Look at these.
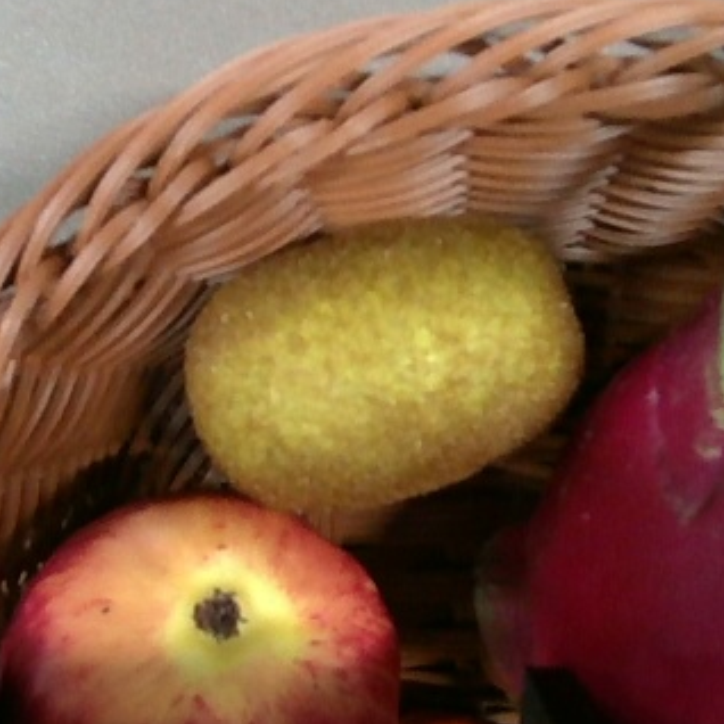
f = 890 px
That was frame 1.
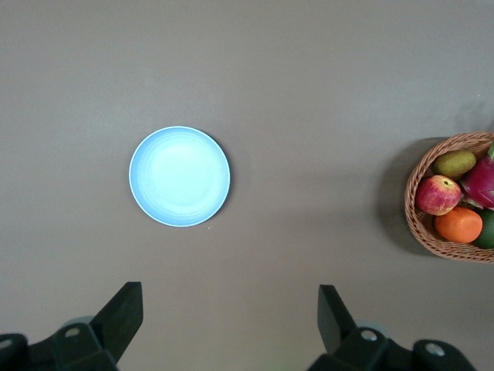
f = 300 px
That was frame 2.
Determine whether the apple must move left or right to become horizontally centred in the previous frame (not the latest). right
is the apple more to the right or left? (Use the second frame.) right
